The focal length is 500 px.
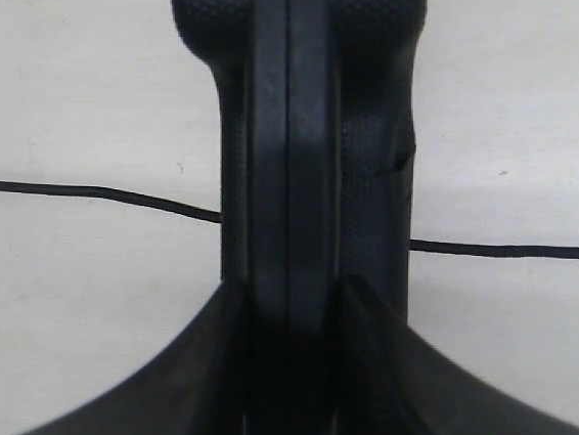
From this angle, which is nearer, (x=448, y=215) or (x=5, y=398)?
(x=448, y=215)

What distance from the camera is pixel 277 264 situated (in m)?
0.11

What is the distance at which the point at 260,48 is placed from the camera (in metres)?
0.11

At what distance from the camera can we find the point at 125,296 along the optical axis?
0.35 m

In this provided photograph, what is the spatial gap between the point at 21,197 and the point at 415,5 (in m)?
0.33

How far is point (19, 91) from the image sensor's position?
1.159ft

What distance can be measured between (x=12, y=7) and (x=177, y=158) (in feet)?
0.54

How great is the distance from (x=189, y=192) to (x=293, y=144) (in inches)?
9.40

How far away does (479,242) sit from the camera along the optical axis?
0.31 m

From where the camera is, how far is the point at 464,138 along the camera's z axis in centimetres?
31.1

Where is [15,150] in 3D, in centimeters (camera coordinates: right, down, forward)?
(-19.6, -4.8, 35.6)

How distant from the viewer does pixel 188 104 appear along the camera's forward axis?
1.102 ft

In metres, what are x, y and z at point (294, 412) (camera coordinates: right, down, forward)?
(0.001, 0.042, 0.112)

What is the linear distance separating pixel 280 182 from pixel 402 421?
58mm

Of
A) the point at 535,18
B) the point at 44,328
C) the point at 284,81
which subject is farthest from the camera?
the point at 44,328

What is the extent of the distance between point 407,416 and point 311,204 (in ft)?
0.18

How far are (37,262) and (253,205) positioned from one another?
30.1 centimetres

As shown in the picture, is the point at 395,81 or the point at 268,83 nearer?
the point at 268,83

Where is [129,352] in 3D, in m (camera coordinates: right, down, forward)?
(-0.110, 0.093, 0.350)

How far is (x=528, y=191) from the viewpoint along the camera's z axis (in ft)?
1.01

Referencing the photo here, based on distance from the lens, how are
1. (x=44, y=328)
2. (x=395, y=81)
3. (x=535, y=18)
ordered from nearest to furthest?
(x=395, y=81), (x=535, y=18), (x=44, y=328)

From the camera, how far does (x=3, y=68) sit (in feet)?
1.16

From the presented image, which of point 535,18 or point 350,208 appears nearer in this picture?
point 350,208
